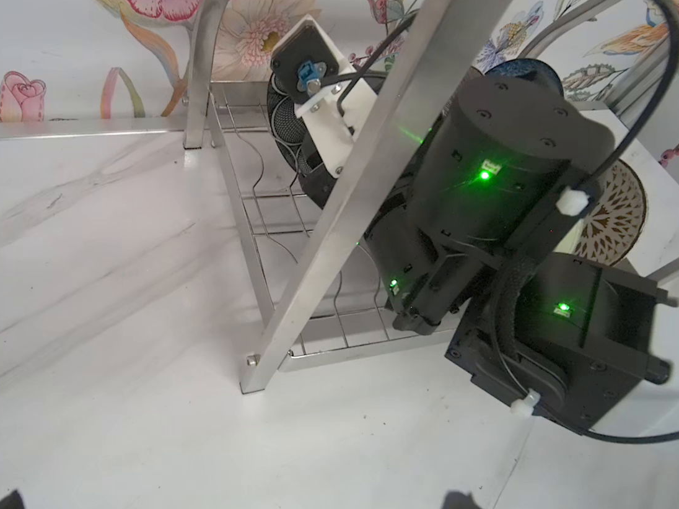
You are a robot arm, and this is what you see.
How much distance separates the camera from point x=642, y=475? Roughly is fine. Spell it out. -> Four hundred forty-one millimetres
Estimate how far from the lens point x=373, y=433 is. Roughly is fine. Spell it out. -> Three hundred sixty millimetres
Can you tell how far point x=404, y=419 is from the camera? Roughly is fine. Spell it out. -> Three hundred seventy-eight millimetres
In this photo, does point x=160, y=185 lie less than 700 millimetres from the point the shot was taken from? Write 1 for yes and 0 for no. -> 1
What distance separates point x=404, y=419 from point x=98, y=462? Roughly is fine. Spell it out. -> Two hundred fifty-two millimetres
